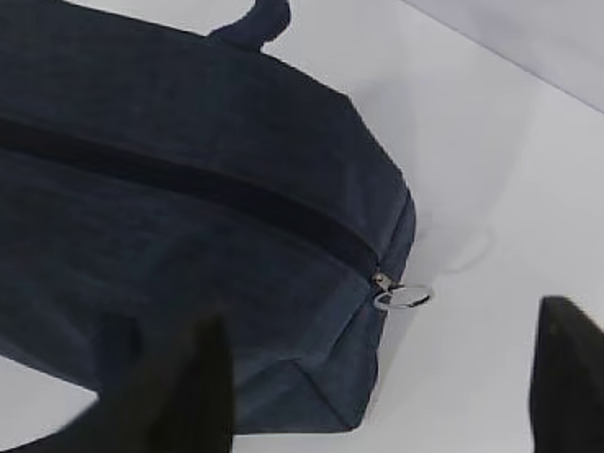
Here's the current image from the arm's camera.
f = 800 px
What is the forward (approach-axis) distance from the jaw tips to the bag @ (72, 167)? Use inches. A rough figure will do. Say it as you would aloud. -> seven inches
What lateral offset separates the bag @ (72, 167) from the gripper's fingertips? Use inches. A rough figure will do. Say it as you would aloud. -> left four inches
